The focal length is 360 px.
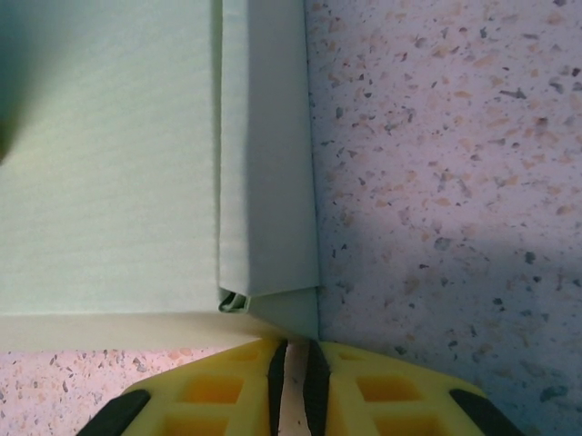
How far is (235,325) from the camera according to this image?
73 mm

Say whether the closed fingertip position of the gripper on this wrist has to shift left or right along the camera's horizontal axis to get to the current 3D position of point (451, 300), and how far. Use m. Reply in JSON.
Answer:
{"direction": "right", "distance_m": 0.035}

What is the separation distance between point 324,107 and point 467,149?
0.130 feet

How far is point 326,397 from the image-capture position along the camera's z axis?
72 mm

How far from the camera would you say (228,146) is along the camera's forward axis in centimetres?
6.8

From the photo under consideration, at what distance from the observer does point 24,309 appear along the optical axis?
0.281 feet

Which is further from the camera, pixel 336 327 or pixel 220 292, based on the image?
pixel 336 327

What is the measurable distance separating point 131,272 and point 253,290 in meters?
0.028

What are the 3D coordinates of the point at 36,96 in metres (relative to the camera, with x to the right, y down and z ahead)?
(-0.069, -0.034, 0.095)

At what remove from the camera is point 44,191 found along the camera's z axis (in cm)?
8.9

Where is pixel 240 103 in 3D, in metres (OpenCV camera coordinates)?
(-0.010, -0.023, 0.068)

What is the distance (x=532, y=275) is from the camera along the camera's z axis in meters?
0.076

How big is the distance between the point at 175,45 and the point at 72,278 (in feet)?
0.188

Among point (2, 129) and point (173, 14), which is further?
point (2, 129)

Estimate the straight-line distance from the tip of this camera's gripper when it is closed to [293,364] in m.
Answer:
0.004

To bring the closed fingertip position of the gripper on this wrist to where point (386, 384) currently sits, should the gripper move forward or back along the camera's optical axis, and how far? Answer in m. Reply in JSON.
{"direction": "back", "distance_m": 0.023}

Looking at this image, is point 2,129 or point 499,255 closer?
point 499,255

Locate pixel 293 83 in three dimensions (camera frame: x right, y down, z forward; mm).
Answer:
(0, -36, 91)

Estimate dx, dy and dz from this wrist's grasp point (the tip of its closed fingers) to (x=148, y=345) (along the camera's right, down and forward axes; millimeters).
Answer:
(-45, 3, 15)

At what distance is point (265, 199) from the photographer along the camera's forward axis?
0.235 feet

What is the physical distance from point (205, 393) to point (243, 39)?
0.234 feet

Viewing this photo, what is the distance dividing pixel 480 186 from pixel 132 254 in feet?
0.259

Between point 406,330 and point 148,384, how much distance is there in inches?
2.26

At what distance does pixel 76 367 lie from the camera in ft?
0.419

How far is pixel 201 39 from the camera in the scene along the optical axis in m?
0.074
